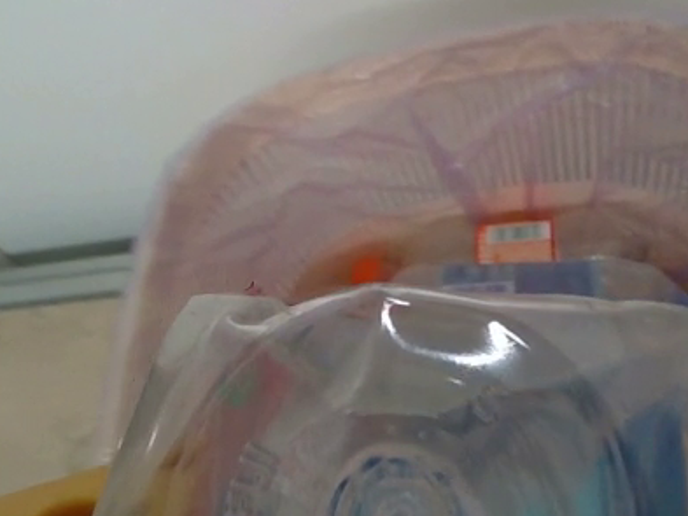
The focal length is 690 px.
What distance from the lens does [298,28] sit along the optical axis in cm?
50.8

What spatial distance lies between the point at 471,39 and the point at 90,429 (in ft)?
1.578

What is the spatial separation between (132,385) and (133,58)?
365 millimetres

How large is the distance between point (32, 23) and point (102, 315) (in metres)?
0.269

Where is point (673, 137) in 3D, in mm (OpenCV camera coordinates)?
(146, -53, 288)

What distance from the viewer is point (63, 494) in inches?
3.07

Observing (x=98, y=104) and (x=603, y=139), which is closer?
(x=603, y=139)

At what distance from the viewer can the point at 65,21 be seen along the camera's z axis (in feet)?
1.705

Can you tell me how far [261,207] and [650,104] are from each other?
0.600 feet

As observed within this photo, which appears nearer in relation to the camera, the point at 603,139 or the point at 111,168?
the point at 603,139

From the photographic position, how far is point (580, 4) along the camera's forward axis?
465mm

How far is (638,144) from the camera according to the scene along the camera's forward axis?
0.306m

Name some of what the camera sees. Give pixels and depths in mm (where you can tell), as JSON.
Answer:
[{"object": "clear bottle", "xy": [429, 476]}, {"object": "bin", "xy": [307, 170], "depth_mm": 332}]

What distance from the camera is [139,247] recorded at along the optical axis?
0.277 meters

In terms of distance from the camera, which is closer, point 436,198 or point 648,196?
point 648,196

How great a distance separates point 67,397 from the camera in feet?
2.084

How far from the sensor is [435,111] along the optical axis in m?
0.312

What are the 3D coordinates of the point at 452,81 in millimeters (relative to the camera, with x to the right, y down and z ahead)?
(48, -79, 300)
